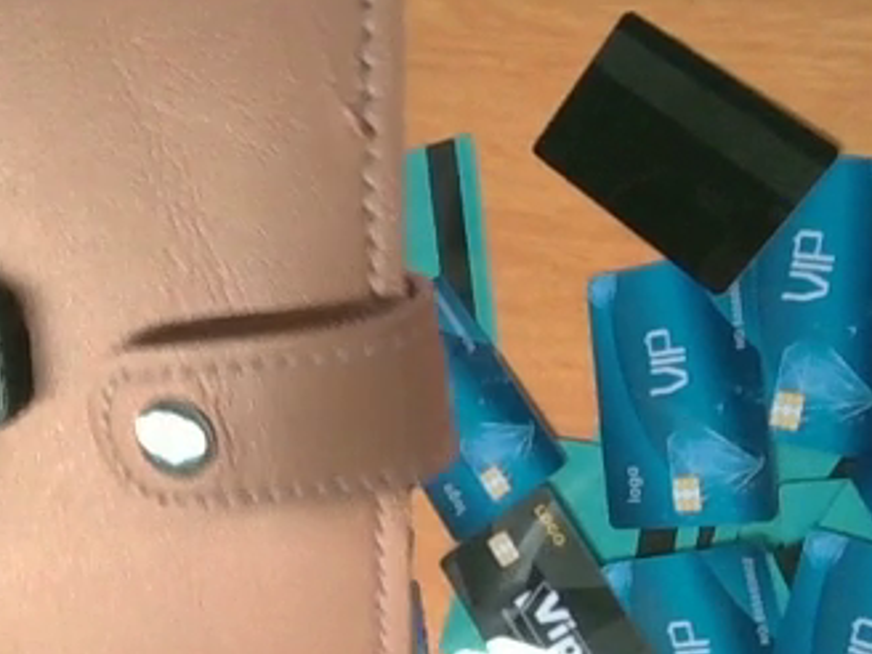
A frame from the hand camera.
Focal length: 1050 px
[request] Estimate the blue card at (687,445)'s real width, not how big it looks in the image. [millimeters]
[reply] approx. 51 millimeters
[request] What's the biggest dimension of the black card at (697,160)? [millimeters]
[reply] approx. 83 millimeters
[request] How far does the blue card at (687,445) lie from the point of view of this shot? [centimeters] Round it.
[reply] approx. 33 centimeters
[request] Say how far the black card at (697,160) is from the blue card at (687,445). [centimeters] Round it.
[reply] approx. 9 centimeters
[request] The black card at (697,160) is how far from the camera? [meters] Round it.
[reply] approx. 0.33 meters
